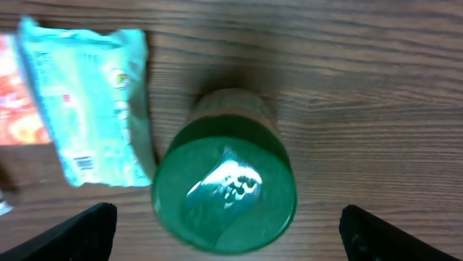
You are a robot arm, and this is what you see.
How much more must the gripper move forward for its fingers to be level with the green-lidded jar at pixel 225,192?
The forward offset of the green-lidded jar at pixel 225,192 from the gripper's fingertips along the tool axis is 0.6cm.
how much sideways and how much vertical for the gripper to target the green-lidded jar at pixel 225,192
To center the green-lidded jar at pixel 225,192 on the tool axis, the gripper moves 0.2cm left and 0.7cm up.
